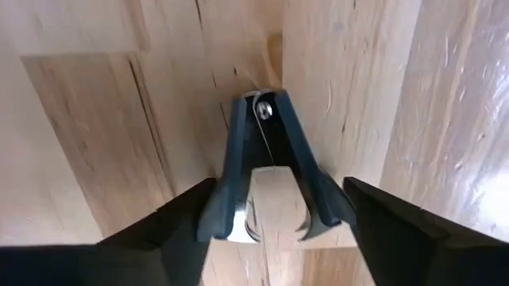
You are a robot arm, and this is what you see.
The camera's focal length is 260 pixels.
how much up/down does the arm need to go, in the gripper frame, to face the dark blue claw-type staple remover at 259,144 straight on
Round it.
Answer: Up: 1 inch
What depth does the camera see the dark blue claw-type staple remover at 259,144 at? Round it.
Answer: 3 inches
